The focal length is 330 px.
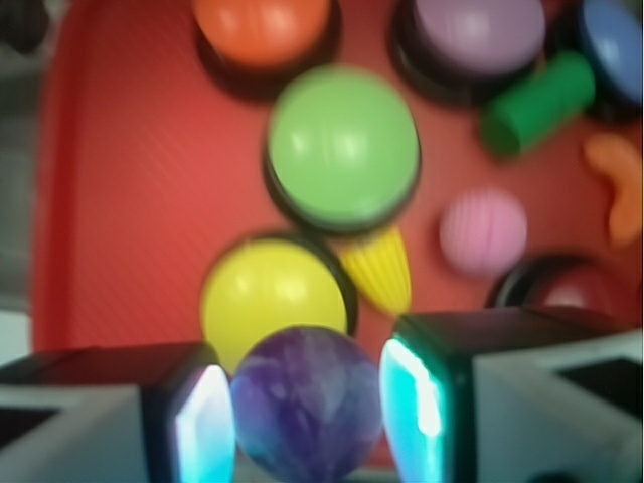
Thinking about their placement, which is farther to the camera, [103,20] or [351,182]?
[103,20]

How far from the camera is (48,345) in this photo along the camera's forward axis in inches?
7.41

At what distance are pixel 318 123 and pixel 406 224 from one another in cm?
7.7

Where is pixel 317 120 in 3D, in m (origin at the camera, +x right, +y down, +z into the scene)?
(0.005, -0.060, 0.156)

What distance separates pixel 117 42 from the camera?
201mm

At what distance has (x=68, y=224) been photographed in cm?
19.8

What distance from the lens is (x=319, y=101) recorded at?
156mm

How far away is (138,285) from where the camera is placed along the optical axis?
0.20m

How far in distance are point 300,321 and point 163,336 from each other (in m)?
0.09

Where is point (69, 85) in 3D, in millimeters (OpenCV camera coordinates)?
(-147, -101, 193)

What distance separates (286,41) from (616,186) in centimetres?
20.6

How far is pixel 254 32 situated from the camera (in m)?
0.16

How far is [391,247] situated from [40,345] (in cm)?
21.1

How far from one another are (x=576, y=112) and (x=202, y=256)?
225mm

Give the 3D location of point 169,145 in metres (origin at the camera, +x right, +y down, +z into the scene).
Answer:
(-0.082, -0.061, 0.198)

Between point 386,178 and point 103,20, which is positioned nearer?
point 386,178

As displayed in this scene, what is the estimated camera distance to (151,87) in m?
0.20

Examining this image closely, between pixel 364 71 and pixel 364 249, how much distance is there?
109 mm

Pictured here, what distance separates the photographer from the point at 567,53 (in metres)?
0.17

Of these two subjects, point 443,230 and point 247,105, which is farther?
point 247,105

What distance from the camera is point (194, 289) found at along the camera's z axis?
0.20m
